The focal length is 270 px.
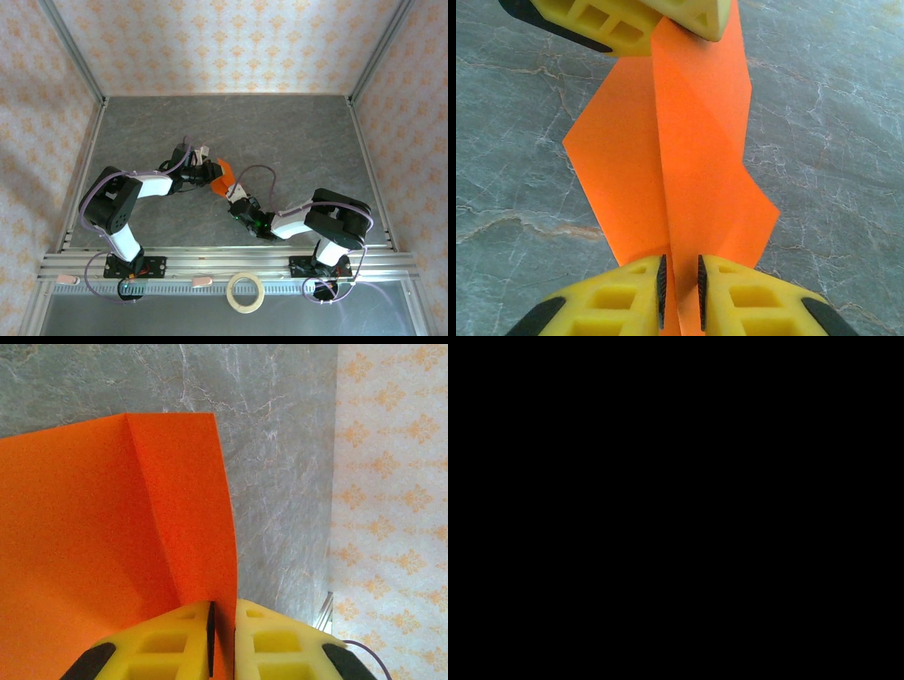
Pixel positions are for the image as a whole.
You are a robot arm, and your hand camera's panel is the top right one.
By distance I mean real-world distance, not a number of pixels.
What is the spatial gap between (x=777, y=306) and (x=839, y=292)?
9.2 centimetres

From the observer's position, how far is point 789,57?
23.9cm

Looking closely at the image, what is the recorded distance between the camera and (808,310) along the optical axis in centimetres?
6.0

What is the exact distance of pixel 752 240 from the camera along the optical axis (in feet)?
0.43

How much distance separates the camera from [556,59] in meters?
0.17

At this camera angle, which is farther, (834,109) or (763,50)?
(763,50)

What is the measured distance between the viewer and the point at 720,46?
109 mm

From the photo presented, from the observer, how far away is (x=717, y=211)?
0.358ft

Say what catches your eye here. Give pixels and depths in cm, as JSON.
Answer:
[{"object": "paper plane", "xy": [694, 160], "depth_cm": 9.9}]

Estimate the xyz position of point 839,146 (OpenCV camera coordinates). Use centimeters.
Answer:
(11.0, -1.3, 19.0)

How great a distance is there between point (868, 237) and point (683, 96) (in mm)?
137

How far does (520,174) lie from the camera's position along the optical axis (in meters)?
0.13

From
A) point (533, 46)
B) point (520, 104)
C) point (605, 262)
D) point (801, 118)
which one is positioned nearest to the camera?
point (605, 262)

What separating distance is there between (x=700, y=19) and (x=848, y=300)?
0.14 m

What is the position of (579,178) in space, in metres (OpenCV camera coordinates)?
(-0.051, 0.006, 0.133)

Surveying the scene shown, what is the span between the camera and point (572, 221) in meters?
0.12

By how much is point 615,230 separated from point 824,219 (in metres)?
0.11

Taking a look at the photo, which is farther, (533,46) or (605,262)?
(533,46)
